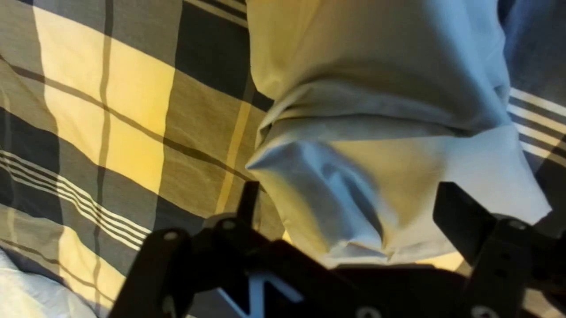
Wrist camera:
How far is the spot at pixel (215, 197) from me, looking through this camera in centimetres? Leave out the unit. 35.7
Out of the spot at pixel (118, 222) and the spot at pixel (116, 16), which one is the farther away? spot at pixel (118, 222)
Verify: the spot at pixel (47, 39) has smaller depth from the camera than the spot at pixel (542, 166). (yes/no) No
